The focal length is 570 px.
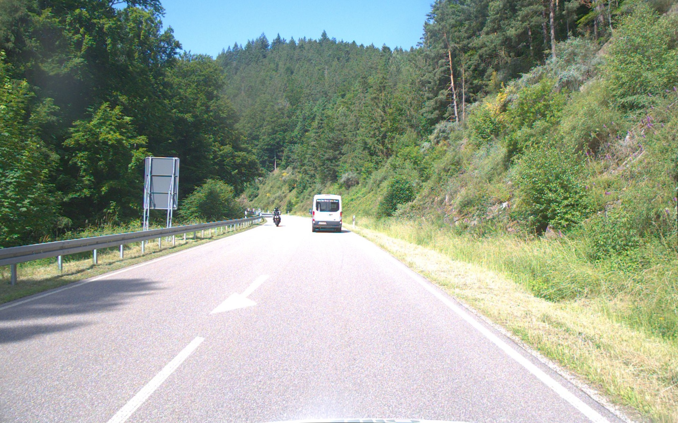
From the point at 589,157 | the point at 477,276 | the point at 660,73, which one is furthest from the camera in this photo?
the point at 660,73

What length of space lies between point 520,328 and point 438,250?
14169mm

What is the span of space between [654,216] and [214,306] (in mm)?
9682

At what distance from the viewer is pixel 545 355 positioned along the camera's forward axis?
20.4 ft

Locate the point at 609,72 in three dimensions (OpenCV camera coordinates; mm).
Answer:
(10445, -5118, 22510)

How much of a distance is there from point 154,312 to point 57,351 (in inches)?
91.9

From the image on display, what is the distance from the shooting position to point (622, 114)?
2224 cm

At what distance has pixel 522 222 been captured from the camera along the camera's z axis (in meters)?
19.1

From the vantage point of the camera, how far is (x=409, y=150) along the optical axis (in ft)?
229

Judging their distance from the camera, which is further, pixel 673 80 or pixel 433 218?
pixel 433 218

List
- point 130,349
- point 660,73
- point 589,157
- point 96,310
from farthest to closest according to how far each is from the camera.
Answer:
1. point 660,73
2. point 589,157
3. point 96,310
4. point 130,349

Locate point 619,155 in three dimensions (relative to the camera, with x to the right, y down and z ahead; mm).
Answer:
(9273, -1705, 19254)

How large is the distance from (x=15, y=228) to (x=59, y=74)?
81.4ft

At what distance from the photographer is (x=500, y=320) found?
322 inches

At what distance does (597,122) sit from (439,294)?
14358 millimetres

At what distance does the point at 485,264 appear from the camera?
15.3m

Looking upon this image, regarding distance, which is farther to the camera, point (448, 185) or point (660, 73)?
point (448, 185)

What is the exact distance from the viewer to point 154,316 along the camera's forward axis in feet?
26.7

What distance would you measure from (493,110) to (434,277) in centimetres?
3004

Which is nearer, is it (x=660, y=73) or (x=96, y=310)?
(x=96, y=310)

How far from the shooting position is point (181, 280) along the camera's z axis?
12273mm

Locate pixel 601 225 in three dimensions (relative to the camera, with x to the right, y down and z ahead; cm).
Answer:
(593, 38, 1316)

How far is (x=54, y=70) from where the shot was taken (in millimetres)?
35094
